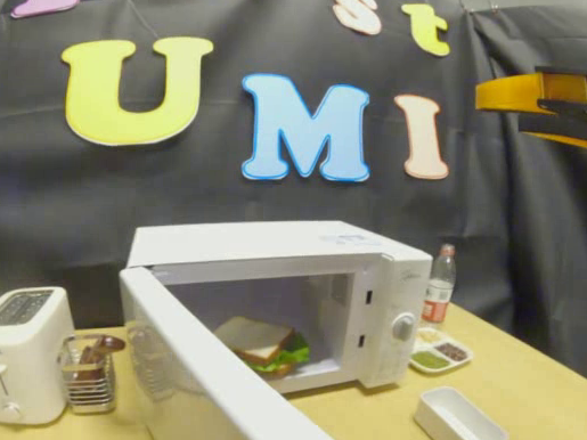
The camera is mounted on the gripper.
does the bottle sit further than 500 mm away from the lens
yes
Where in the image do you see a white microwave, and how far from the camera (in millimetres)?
column 302, row 266, 498 mm
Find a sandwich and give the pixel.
column 265, row 344
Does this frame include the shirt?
no
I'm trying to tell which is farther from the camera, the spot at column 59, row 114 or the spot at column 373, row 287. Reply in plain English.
The spot at column 59, row 114 is more distant.
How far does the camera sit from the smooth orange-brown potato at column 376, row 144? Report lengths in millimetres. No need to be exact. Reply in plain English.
I don't see the smooth orange-brown potato anywhere in the frame.
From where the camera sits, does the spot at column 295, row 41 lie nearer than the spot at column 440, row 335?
no
